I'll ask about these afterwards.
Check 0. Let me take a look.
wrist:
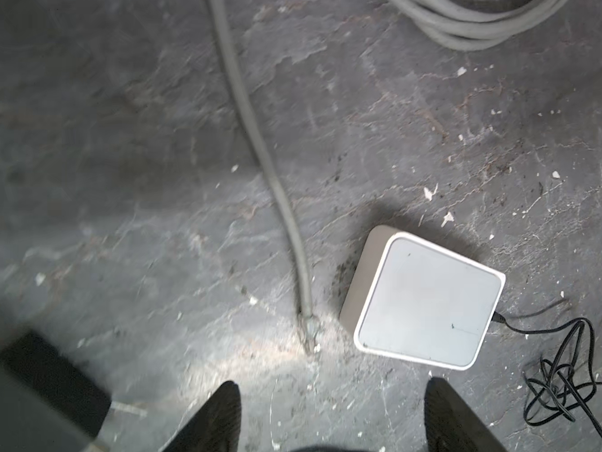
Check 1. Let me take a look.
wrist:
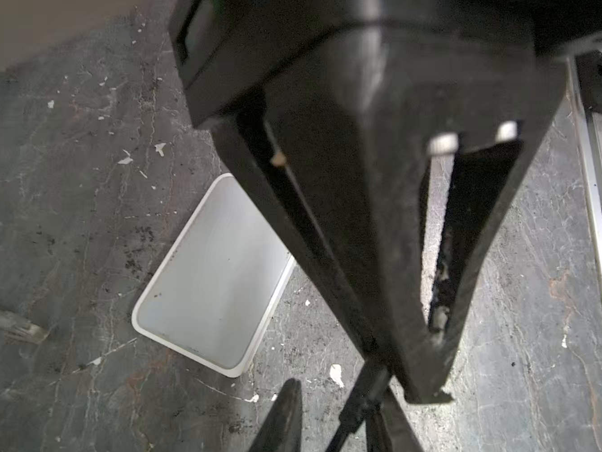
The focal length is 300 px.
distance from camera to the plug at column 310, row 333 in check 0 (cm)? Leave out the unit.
18.7

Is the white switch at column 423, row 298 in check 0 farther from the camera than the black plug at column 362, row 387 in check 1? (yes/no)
Yes

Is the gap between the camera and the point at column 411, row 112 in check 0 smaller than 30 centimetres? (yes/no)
Yes

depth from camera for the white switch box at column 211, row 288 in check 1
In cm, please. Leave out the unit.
20.5

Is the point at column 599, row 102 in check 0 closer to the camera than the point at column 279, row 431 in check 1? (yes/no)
No

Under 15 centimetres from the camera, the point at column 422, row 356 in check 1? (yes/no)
Yes

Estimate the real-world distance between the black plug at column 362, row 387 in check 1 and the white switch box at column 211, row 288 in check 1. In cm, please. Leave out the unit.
14.7

